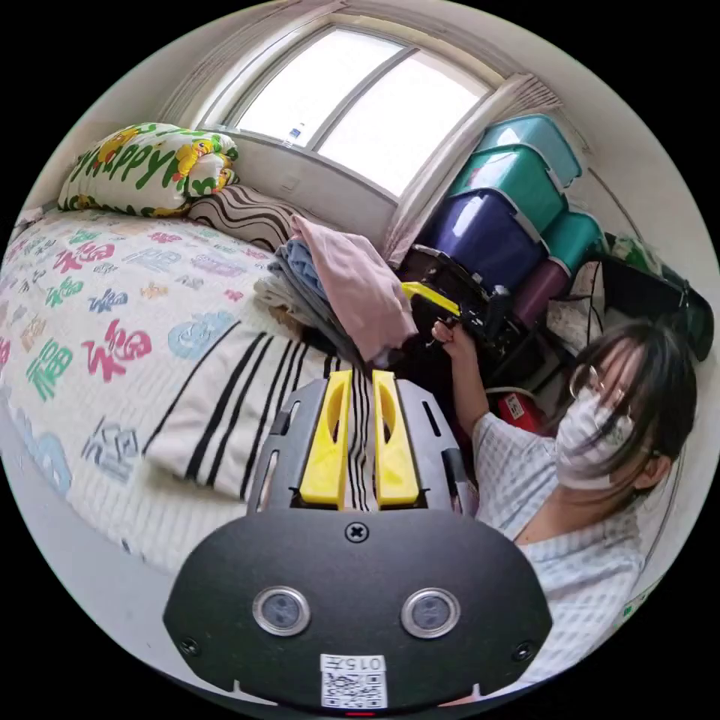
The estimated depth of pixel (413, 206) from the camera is 88.9cm.
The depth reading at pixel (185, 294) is 33.6cm.
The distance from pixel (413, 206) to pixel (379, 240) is 29.8cm.
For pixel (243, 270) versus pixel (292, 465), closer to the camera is pixel (292, 465).
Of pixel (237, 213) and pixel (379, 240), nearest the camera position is pixel (237, 213).
